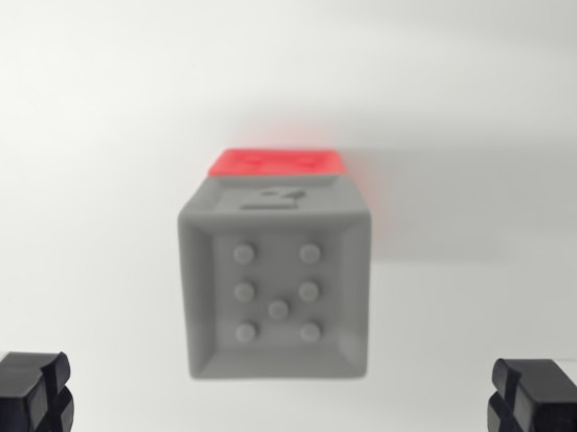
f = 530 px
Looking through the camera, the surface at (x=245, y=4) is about 0.235 m away.
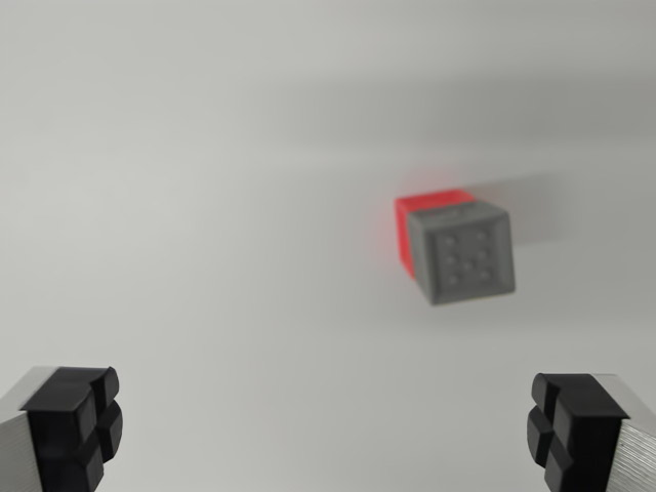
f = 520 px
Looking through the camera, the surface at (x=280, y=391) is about 0.455 m away.
